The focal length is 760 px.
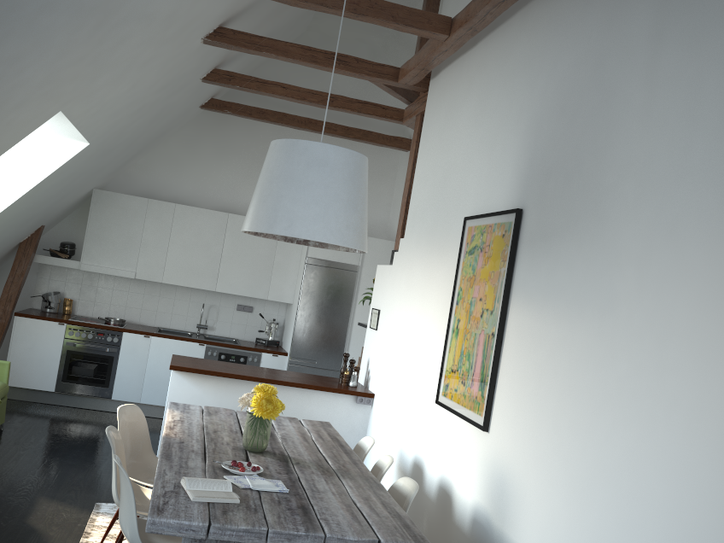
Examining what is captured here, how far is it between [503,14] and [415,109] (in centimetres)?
185

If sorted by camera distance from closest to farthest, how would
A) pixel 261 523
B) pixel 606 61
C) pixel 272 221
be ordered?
pixel 261 523 → pixel 606 61 → pixel 272 221

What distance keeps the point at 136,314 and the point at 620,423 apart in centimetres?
698

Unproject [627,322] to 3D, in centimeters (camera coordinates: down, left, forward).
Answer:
(19, -101, 291)

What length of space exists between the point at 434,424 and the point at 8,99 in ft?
10.3

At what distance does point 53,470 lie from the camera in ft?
18.8

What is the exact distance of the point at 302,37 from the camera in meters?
9.21

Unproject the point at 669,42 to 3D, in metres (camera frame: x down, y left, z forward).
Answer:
(-0.88, -1.19, 2.95)

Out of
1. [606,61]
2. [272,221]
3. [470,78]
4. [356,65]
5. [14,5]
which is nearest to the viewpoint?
[14,5]

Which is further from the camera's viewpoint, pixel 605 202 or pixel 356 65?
pixel 356 65

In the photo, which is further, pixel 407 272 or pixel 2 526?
pixel 407 272

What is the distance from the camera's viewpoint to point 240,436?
4418 mm

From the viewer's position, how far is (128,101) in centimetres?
601

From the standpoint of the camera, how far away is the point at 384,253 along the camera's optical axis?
870cm

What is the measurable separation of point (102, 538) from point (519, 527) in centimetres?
257

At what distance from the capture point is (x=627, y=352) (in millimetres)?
2872

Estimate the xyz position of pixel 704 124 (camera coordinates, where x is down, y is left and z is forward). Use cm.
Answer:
(-51, -119, 265)

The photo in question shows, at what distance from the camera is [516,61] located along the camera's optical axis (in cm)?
447

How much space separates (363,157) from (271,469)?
5.51ft

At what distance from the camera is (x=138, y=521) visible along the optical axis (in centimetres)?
371

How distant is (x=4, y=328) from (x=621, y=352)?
694cm

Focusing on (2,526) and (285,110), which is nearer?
(2,526)

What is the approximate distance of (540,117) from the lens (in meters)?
4.00
